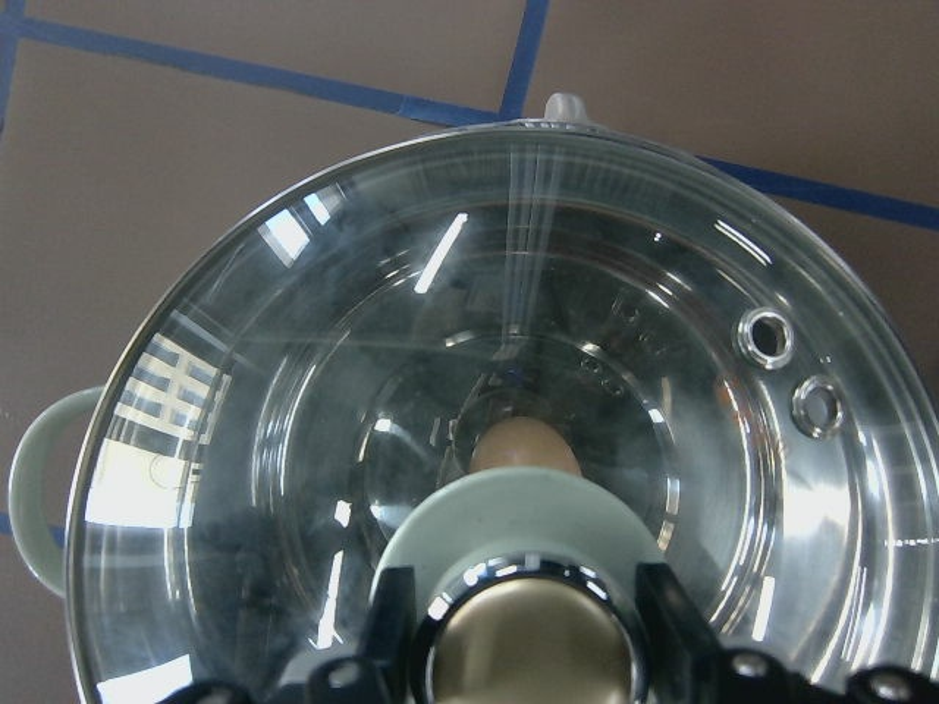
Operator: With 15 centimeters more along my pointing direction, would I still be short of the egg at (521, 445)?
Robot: no
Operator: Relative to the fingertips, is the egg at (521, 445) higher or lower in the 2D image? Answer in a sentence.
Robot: The egg at (521, 445) is higher in the 2D image.
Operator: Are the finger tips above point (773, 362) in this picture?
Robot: No.
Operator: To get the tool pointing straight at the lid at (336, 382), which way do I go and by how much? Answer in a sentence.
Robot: The horizontal and vertical correction to target the lid at (336, 382) is 6.4 centimeters to the left and 3.8 centimeters up.
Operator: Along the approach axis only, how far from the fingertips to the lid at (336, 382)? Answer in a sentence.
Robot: Along the gripper's pointing direction, the lid at (336, 382) lies ahead of the fingertips by 10.3 centimeters.
